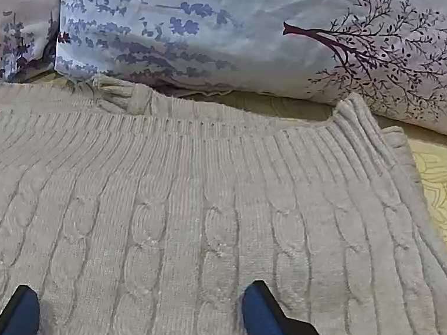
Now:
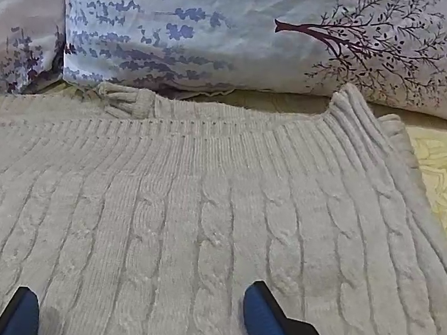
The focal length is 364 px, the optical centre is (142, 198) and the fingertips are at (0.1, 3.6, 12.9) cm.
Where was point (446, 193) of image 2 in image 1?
[442, 208]
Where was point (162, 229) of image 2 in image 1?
[162, 237]
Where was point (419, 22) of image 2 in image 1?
[427, 36]
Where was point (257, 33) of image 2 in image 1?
[263, 35]
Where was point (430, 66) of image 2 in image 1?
[434, 80]
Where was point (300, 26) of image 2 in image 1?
[309, 31]
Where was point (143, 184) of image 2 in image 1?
[141, 186]
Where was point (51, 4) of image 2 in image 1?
out of view
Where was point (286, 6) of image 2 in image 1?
[295, 9]
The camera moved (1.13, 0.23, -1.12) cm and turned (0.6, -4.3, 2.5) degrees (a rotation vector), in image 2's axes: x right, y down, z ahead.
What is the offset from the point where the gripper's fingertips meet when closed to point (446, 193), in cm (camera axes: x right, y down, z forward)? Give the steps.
Same point in image 1: (442, 208)
Lens distortion: too large to triangulate
Estimated depth: about 15.8 cm
Right of the camera: about 18.0 cm
Down from the camera: about -0.3 cm
Offset = (right, down, depth) - fingertips = (18.0, -0.3, 15.8) - (0.1, 3.6, 12.9) = (17.9, -3.9, 2.9) cm
If I closed now, would that point be between the fingertips? no
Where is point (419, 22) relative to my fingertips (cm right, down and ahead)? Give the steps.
Same point in image 1: (427, 36)
Lens distortion: too large to triangulate
Estimated depth: about 14.8 cm
Right of the camera: about 16.4 cm
Down from the camera: about -10.4 cm
Offset = (right, down, depth) - fingertips = (16.4, -10.4, 14.8) - (0.1, 3.6, 12.9) = (16.3, -14.0, 1.9) cm
If I closed now, would that point be between the fingertips? no
